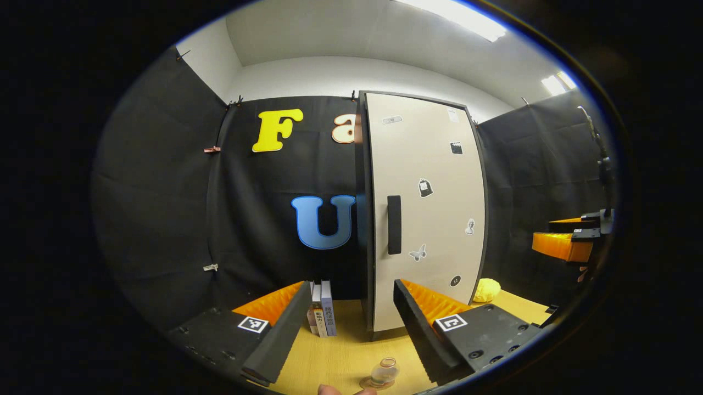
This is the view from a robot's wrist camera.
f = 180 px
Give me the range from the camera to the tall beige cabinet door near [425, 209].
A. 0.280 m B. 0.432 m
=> B. 0.432 m
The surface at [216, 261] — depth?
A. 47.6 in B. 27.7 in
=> B. 27.7 in
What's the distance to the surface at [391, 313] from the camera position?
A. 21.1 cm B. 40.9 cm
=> B. 40.9 cm
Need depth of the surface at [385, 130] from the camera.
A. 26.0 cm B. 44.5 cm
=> B. 44.5 cm
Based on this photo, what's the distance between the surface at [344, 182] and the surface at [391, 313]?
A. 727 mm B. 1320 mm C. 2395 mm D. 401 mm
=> A. 727 mm
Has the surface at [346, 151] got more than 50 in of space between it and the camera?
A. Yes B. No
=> B. No
